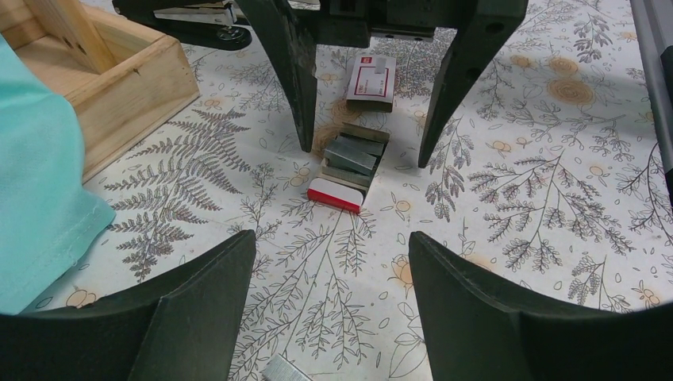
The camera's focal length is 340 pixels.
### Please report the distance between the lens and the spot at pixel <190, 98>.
29.7 cm

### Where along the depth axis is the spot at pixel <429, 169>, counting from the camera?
25.1 cm

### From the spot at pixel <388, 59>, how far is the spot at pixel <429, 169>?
12.7 cm

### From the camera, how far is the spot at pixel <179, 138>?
27.5 cm

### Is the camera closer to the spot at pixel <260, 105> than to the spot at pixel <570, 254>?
no

